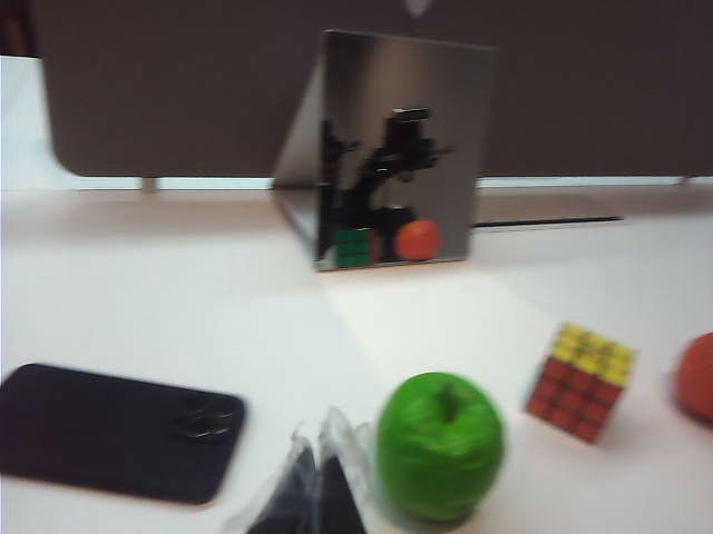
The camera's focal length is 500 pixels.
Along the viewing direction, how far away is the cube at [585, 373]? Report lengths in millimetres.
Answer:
365 millimetres
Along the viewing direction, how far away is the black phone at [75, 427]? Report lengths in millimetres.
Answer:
312 millimetres
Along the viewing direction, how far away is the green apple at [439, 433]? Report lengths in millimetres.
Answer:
279 millimetres
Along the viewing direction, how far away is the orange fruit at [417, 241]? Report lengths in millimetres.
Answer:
574 millimetres
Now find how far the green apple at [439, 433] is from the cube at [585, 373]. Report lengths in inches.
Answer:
5.7 inches
